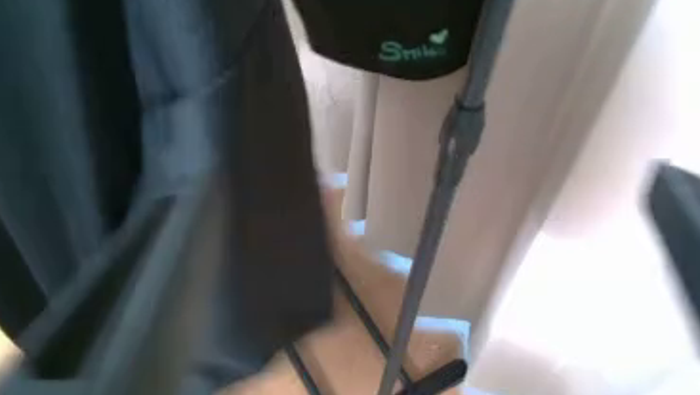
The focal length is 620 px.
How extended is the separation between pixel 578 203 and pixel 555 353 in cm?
34.4

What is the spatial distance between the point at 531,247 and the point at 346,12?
15.67 inches

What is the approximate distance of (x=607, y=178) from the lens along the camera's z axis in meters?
0.682

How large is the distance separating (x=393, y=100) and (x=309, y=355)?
517 mm

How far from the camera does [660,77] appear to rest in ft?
1.831

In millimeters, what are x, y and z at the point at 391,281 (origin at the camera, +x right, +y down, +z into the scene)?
(90, 177, 1290)

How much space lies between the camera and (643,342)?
74.7cm

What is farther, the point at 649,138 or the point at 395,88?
the point at 395,88

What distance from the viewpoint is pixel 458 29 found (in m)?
0.714

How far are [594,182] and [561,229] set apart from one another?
100 mm

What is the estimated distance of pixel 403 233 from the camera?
126.1 centimetres

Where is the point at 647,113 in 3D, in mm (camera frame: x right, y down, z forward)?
(295, -83, 593)

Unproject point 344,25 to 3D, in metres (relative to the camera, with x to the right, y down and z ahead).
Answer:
(-0.005, -0.200, 0.728)

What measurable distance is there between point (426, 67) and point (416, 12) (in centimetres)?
9.4

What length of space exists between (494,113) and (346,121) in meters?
0.433

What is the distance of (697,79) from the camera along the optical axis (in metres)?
0.531

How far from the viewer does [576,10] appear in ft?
2.034

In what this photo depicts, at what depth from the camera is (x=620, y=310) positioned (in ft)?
2.557

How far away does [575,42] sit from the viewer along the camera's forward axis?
642mm
